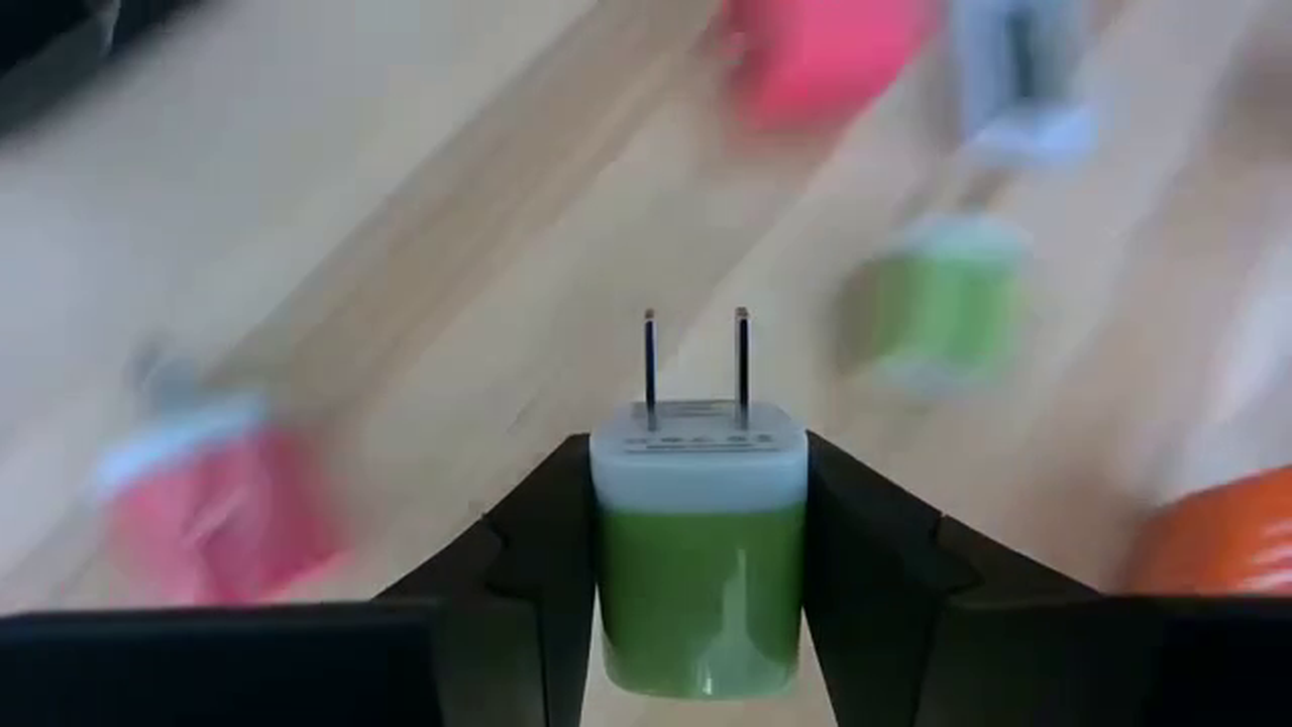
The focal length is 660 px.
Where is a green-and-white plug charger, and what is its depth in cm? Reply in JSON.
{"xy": [697, 461], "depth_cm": 8.2}
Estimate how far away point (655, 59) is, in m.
0.18
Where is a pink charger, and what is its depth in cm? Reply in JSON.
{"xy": [828, 49], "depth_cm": 15.8}
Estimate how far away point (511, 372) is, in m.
0.15
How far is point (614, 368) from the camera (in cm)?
15.7
